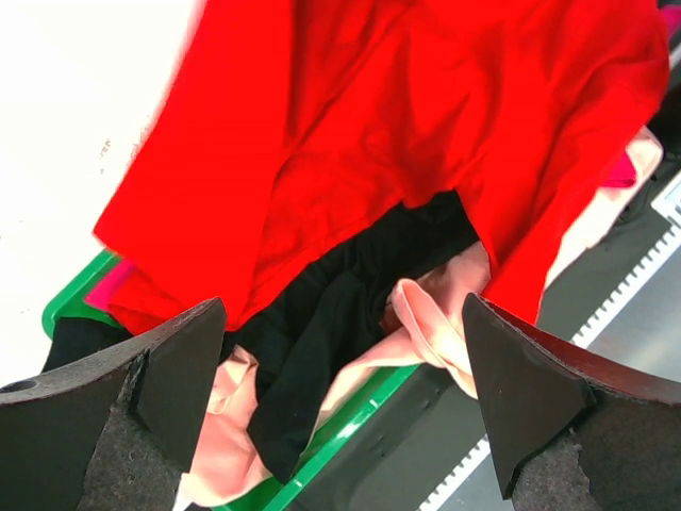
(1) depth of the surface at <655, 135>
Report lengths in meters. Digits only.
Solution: 0.387
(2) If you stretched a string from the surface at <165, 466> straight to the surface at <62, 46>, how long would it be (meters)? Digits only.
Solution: 0.475
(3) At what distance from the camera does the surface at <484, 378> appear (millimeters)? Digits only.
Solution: 126
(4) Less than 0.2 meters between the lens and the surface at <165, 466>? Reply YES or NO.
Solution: YES
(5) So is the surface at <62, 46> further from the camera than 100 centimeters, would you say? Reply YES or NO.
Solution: NO
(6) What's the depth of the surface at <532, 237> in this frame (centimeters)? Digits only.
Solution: 28.7
